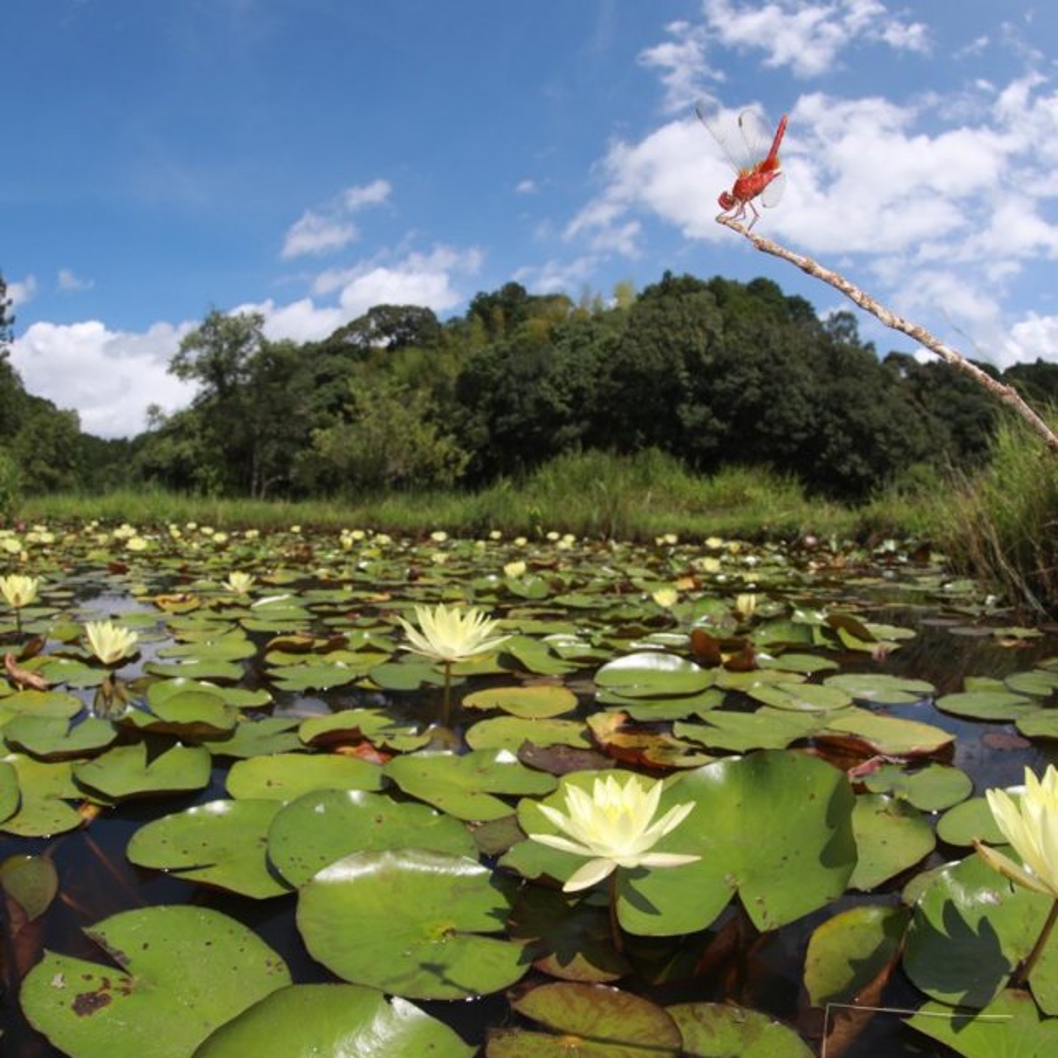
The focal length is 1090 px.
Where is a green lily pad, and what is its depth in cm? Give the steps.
Pixel: (748, 847)
Edge pixels: (619, 913), (850, 791)
Span in pixels = √((850 − 619)² + (913 − 791)²) = 261 px
Actual span ≈ 20.1 cm
Distance = focal length × actual span ÷ span in pixels = 1090 × 20.1 ÷ 261 = 83.9 cm
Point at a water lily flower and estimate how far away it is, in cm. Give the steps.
Pixel: (614, 829)
Edge pixels: (533, 838), (688, 814)
Span in pixels = √((688 − 533)² + (838 − 814)²) = 157 px
Actual span ≈ 10.1 cm
Distance = focal length × actual span ÷ span in pixels = 1090 × 10.1 ÷ 157 = 70.1 cm
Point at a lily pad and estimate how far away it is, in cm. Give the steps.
Pixel: (410, 924)
Edge pixels: (298, 900), (528, 953)
Span in pixels = √((528 − 298)² + (953 − 900)²) = 236 px
Actual span ≈ 17.1 cm
Distance = focal length × actual span ÷ span in pixels = 1090 × 17.1 ÷ 236 = 79.0 cm
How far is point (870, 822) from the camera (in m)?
0.966
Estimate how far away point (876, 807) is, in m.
0.990
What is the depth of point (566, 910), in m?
0.829
